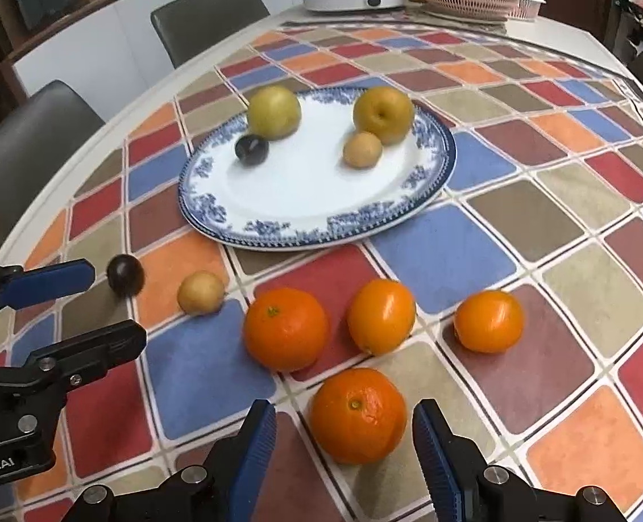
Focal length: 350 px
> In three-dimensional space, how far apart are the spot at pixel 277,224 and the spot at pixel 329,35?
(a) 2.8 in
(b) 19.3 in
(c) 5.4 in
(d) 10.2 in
(b)
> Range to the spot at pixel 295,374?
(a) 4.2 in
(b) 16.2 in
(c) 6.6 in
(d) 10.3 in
(c)
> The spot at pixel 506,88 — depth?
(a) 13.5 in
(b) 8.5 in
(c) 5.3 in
(a)
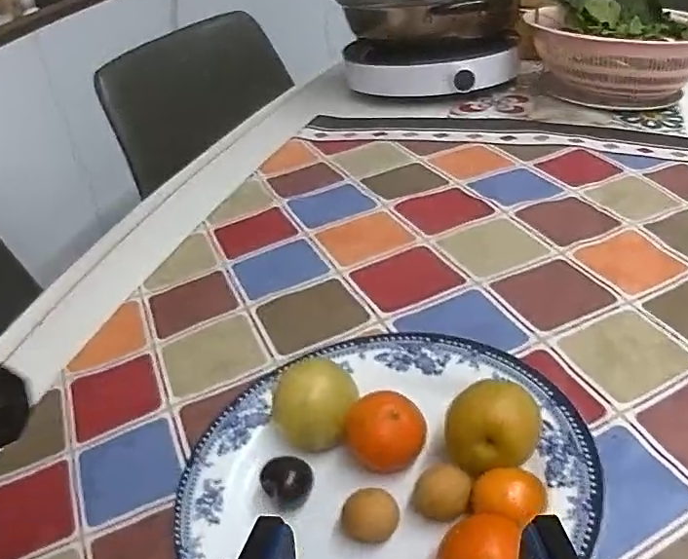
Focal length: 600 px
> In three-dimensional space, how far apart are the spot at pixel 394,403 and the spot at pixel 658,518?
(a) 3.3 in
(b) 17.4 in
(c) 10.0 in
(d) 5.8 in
(d)
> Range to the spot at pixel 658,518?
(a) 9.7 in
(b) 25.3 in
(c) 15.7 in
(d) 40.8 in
(a)
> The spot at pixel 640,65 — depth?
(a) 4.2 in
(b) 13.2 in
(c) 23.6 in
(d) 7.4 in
(c)
